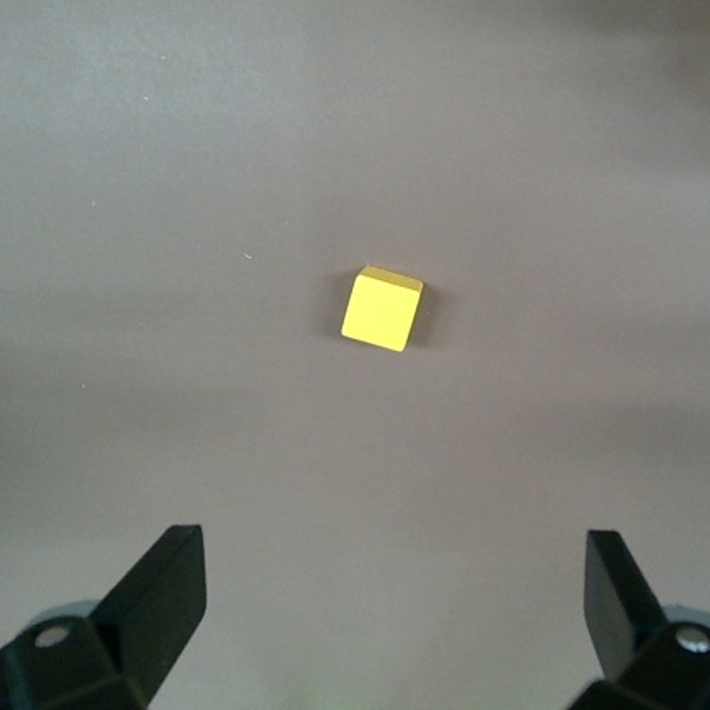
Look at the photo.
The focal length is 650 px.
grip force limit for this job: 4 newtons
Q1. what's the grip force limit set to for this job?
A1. the grip force limit is set to 4 newtons.

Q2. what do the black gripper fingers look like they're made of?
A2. black plastic or metal

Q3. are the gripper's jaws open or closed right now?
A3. wide open

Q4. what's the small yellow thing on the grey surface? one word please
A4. cube

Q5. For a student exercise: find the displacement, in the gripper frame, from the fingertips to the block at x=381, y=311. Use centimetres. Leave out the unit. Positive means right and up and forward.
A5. -3.3, 2.0, 33.2

